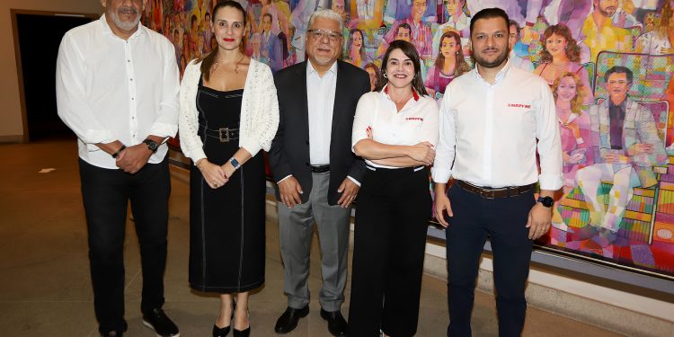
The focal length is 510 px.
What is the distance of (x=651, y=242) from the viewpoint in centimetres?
300

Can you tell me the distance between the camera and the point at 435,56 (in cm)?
378

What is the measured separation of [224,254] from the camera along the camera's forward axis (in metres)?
2.89

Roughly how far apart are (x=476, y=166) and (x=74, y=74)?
2111mm

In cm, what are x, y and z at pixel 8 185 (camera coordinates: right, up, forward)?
(-445, -23, 690)

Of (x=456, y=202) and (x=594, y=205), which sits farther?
(x=594, y=205)

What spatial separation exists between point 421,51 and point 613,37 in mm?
1335

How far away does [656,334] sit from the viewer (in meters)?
3.11

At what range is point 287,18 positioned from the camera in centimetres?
511

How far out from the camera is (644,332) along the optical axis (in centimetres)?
315

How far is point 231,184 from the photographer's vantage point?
2805 millimetres

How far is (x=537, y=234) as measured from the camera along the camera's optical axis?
2467 mm

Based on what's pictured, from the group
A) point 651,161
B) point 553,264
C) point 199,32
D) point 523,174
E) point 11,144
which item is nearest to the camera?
point 523,174

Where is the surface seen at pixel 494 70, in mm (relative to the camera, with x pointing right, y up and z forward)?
(764, 475, 2467)

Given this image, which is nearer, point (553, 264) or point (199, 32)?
point (553, 264)

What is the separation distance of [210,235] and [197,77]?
88cm

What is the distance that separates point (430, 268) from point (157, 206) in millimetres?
2292

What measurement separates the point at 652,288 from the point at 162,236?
117 inches

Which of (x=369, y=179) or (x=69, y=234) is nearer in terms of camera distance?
(x=369, y=179)

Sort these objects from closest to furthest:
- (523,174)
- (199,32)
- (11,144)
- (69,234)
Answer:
(523,174) → (69,234) → (199,32) → (11,144)

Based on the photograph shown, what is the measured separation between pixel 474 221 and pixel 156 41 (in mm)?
2006

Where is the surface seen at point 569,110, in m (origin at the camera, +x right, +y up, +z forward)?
(1.47, 0.37, 3.23)

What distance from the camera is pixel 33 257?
4.36 meters
